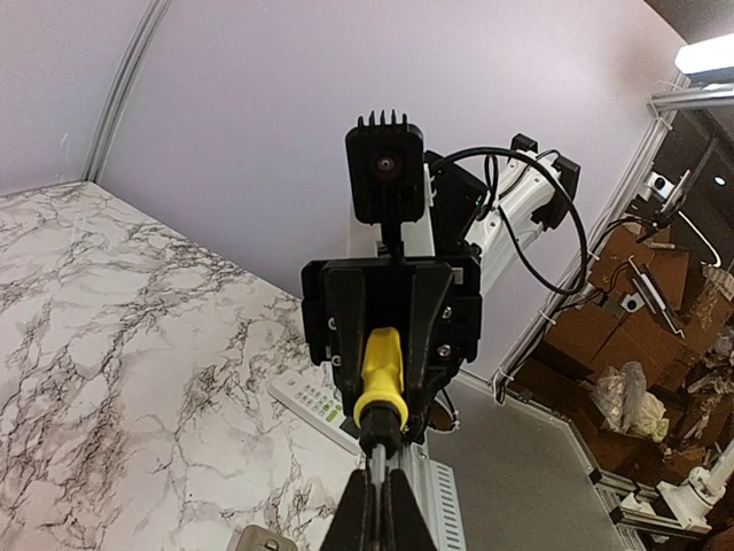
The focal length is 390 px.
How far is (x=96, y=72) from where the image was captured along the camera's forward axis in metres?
0.547

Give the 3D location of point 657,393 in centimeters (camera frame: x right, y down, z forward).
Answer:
(207.6, 79.9, 224.6)

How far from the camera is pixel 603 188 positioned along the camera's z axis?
67.6 centimetres

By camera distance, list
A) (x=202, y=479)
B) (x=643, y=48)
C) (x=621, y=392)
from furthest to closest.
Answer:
(x=621, y=392) > (x=643, y=48) > (x=202, y=479)

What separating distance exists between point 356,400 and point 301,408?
0.327 m

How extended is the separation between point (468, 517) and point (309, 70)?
0.756 meters

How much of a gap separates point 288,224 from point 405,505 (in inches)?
27.25

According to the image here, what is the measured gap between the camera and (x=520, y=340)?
786 millimetres

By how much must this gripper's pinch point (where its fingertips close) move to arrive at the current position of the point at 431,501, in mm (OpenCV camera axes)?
(68, 208, 321)

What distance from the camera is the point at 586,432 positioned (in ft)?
5.784

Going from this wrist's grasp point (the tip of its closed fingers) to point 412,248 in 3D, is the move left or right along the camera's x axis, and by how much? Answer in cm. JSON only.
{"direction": "right", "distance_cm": 2.0}

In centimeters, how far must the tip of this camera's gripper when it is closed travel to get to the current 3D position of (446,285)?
10.8

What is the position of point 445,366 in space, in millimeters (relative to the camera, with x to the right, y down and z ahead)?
(38, 44, 202)

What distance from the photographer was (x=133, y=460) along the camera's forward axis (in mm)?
268

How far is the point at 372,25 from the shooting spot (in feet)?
1.990

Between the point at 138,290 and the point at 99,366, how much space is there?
17.0 centimetres

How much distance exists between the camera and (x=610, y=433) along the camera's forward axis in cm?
163.5

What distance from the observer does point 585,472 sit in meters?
0.653

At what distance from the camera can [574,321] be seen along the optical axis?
6.674ft

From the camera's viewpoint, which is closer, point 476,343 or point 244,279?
point 476,343

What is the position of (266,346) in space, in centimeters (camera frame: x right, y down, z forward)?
(-15.4, 8.9, 53.9)

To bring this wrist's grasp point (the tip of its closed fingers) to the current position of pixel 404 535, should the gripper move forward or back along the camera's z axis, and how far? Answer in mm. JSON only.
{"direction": "back", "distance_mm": 30}

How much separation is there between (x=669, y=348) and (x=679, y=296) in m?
0.360

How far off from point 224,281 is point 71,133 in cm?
45.6

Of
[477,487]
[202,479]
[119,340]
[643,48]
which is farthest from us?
[643,48]

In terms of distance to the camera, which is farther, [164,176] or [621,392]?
[621,392]

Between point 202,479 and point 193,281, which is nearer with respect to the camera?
point 202,479
